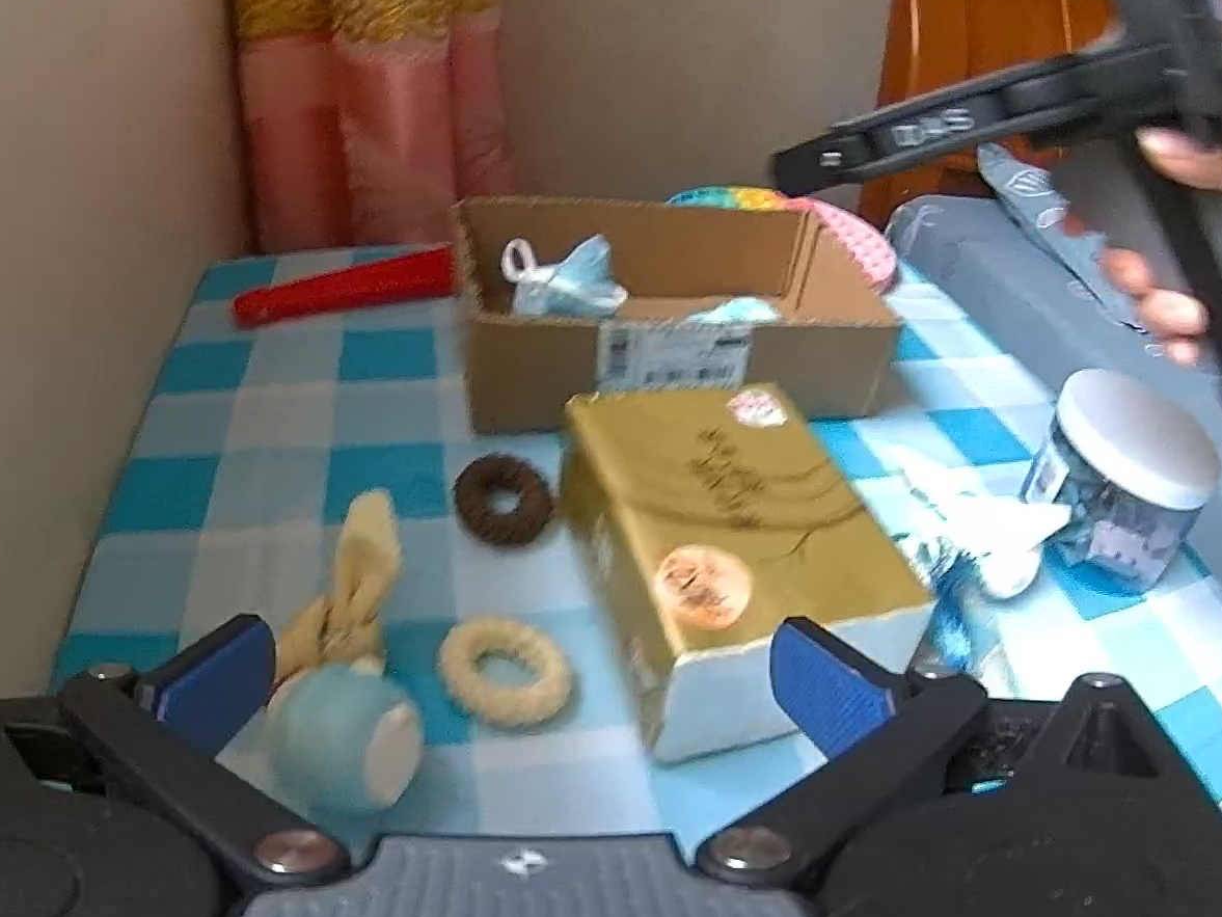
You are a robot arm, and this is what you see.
Would a robot that believes the cream scrunchie near (506, 705) is further right than the white-lidded jar in this view be mistaken?
Yes.
Reading the objects left to right like words in a sentence, does the white-lidded jar come after or before the cream scrunchie near (506, 705)?
After.
Would a line sliding down from the top of the photo reach the cream scrunchie near (506, 705) before the white-lidded jar?
No.
